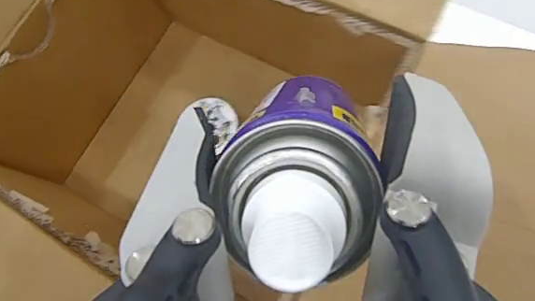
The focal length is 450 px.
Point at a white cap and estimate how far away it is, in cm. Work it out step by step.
Position in the image: (292, 223)
Endpoints: (294, 170), (294, 292)
Span in pixels = 292 − 170 = 122 px
True span ≈ 2.3 cm
Depth = focal length × true span / span in pixels = 450 × 2.3 / 122 = 8.5 cm
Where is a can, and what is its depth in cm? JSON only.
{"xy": [309, 127], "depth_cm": 10.2}
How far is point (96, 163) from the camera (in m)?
0.470
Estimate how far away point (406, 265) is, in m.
0.078
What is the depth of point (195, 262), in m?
0.081
